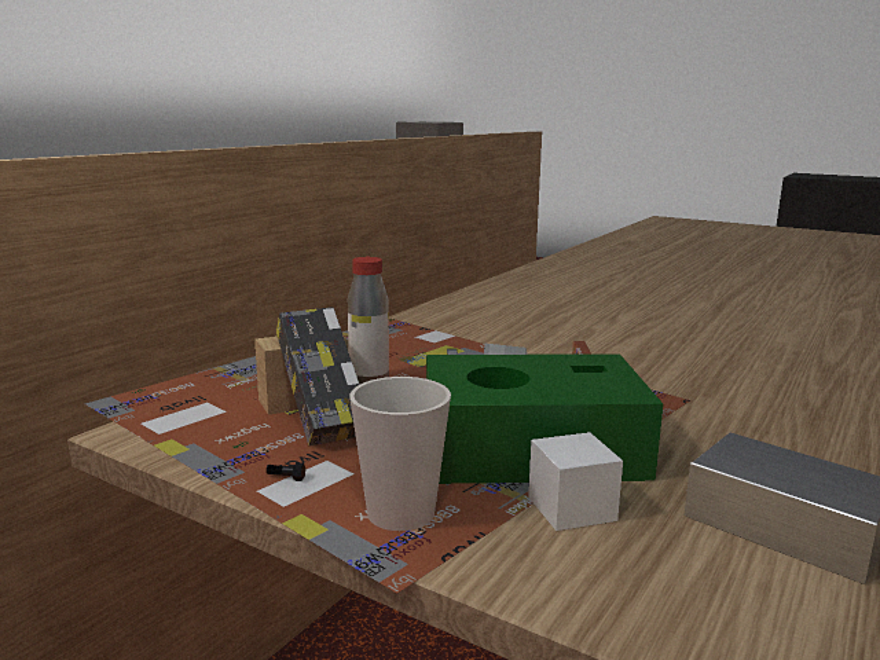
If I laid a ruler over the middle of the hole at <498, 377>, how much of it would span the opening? 53 millimetres.
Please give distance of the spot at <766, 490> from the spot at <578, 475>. 124 millimetres.
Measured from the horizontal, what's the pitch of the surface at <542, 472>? 90 degrees.
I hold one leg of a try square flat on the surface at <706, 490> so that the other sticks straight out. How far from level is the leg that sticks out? 0 degrees.
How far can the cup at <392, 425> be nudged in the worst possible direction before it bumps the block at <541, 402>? 16 millimetres.
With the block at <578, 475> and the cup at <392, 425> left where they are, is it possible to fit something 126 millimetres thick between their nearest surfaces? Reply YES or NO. NO.
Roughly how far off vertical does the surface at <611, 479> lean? 0 degrees.
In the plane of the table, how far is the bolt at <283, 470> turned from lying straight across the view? 9 degrees.
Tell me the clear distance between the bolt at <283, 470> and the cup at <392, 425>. 66 millimetres.
